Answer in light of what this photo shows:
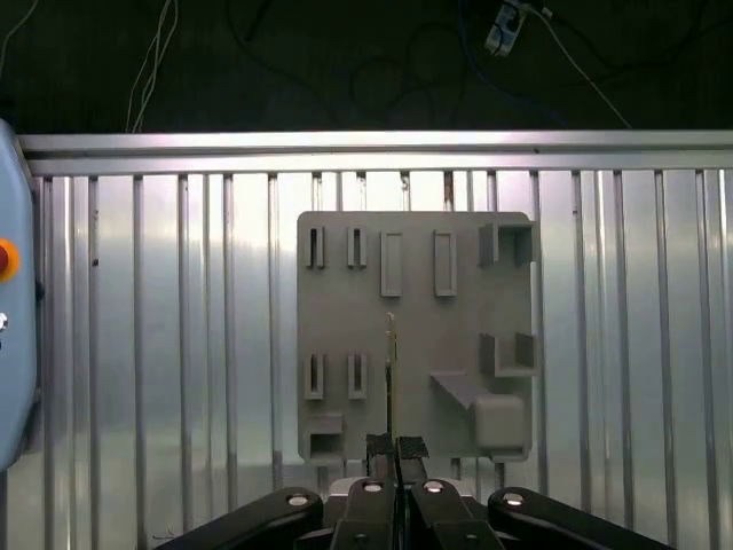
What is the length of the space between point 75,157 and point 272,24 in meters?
1.02

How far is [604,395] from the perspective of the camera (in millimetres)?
412

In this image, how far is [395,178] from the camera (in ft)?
1.35

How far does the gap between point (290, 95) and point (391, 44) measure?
31.5 centimetres

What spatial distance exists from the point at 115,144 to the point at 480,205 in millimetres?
332

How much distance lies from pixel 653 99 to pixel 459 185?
3.961 ft

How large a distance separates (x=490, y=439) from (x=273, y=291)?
0.23 meters

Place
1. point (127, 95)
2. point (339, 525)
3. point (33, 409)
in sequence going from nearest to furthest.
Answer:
point (339, 525) → point (33, 409) → point (127, 95)

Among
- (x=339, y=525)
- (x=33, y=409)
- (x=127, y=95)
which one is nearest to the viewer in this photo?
(x=339, y=525)

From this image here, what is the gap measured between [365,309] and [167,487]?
234mm

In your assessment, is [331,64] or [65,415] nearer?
[65,415]

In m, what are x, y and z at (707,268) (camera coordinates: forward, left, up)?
(0.419, -0.320, 0.012)

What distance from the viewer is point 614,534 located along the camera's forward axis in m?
0.09

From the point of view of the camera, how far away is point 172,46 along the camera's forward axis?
1236 mm

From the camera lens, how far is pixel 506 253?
1.332 ft

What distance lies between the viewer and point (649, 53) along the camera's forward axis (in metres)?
1.28

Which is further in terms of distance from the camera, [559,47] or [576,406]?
[559,47]

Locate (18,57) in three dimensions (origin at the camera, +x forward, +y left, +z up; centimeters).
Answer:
(123.1, 94.7, 61.4)

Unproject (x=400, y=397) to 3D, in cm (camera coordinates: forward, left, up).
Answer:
(39.8, -3.1, -10.1)

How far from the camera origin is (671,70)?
1.28 meters

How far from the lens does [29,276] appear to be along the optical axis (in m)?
0.37

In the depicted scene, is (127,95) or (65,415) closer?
(65,415)

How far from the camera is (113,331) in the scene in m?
0.40
